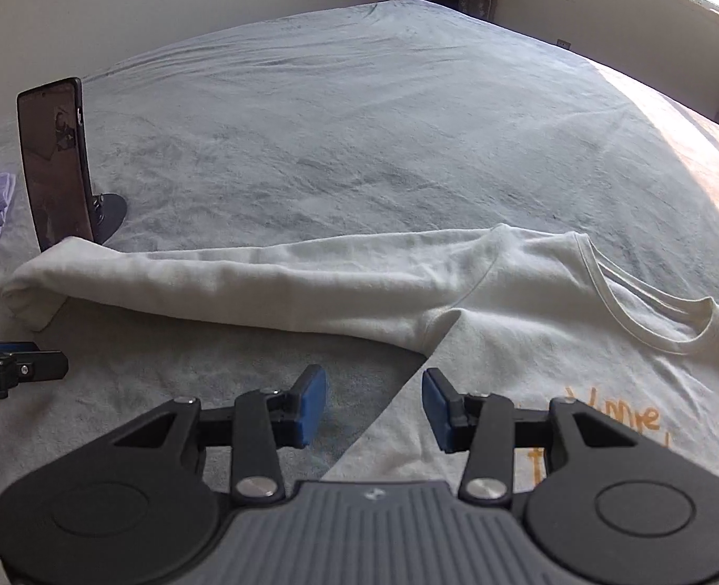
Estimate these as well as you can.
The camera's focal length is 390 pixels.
Of point <277, 381> and point <229, 170>, the one nearer the lens is point <277, 381>.
In the real scene, point <404, 146> and point <563, 526> are separated by 0.427 meters, point to point.
The estimated depth of point <577, 81> from the camera is 0.732 meters.
